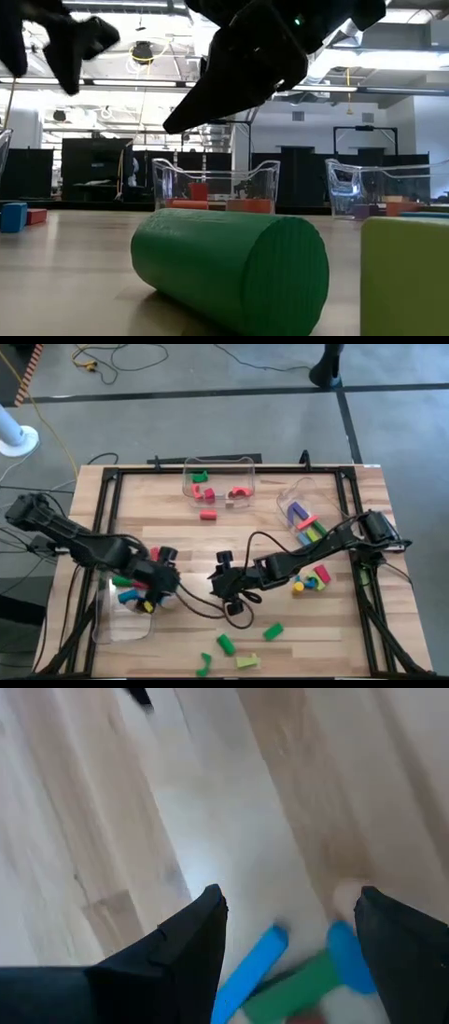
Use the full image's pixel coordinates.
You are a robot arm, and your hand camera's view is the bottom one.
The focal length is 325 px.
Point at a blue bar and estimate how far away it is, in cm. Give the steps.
Position in the image: (252, 970)
Edges: (237, 967), (257, 983)
Size in pixels = sqrt((257 - 237)^2 + (983 - 967)^2) = 26 px
Physical size: about 1.7 cm
Depth = focal length * physical size / size in pixels = 325 * 1.7 / 26 = 21.2 cm
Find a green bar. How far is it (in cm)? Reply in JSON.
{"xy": [297, 984], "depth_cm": 21.7}
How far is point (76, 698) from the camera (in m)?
0.245
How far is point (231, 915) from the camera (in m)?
0.237
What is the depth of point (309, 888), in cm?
23.3
